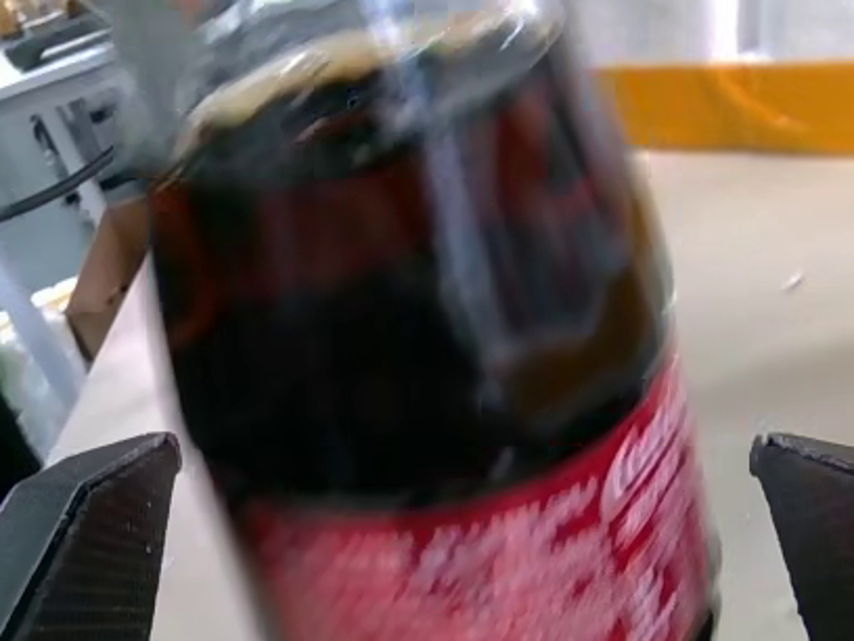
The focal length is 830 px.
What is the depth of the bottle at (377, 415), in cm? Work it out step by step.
Actual size ~ 4.7 cm
Endpoints: (199, 449), (674, 360)
Size in the image = sqrt((674 - 199)**2 + (449 - 360)**2) = 483 px
Distance from the camera = focal length * actual size / size in the image = 830 * 4.7 / 483 = 8.1 cm
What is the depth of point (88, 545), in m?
0.075
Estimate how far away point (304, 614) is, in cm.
8.2
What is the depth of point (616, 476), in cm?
7.5
